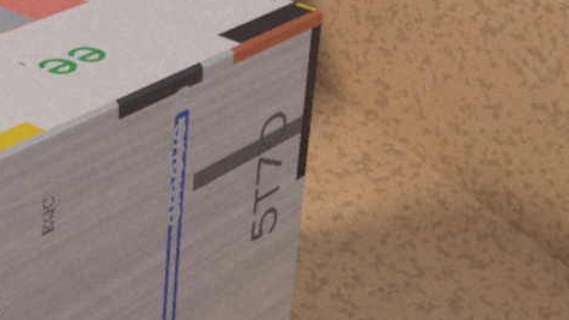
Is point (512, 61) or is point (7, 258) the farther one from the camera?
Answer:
Point (512, 61)
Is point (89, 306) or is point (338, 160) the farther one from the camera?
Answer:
Point (338, 160)
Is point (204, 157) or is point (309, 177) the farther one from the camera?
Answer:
Point (309, 177)
